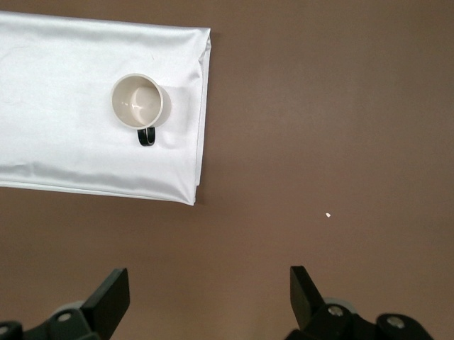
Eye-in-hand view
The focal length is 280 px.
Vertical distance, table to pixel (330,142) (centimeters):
0
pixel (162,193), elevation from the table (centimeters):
2
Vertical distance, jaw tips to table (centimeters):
42
